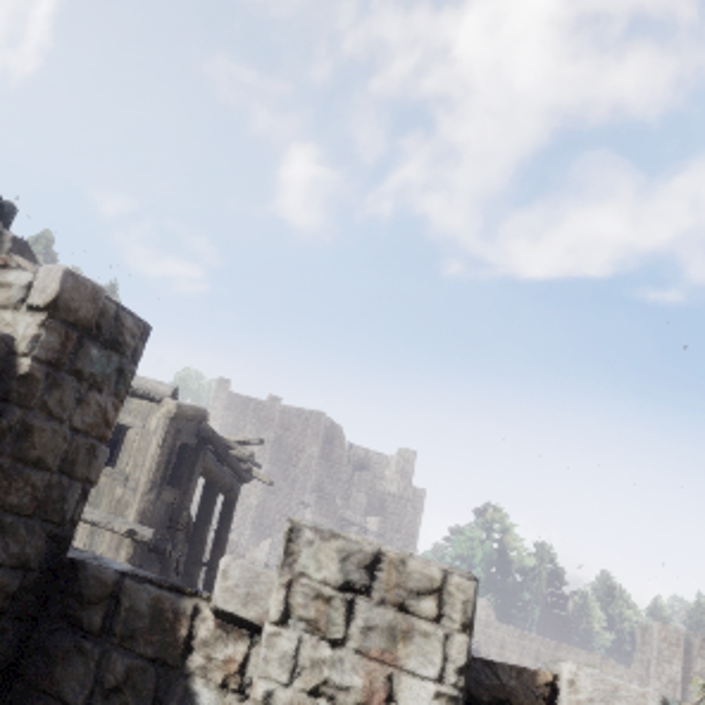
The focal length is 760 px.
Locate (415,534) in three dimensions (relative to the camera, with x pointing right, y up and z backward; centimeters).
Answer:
(466, -1522, -7271)

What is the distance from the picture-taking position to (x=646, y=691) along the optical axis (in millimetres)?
5665

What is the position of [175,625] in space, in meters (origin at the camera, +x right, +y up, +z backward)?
(-1.37, -1.98, -5.95)

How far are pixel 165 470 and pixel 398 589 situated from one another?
12106mm

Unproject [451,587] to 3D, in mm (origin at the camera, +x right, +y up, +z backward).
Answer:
(573, -1476, -5564)

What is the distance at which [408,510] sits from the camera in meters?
73.0

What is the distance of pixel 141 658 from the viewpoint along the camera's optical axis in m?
5.89

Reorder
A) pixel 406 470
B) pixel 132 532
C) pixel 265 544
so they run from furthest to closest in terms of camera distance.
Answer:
pixel 406 470 → pixel 265 544 → pixel 132 532

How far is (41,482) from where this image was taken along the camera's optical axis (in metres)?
5.80

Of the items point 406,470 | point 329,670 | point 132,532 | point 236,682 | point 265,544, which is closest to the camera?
point 329,670

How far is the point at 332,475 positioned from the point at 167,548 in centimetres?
5640

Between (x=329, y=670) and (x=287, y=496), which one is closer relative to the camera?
(x=329, y=670)

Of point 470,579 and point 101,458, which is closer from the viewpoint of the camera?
point 470,579

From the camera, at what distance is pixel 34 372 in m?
5.53

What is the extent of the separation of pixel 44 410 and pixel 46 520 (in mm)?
881

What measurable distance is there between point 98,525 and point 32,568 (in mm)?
10361

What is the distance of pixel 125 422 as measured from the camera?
644 inches

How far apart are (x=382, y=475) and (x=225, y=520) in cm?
6177

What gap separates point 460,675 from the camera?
213 inches

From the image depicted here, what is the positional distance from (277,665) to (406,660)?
2.72ft

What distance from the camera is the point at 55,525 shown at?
604 centimetres

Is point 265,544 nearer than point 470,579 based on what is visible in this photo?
No

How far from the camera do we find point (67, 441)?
19.7 ft
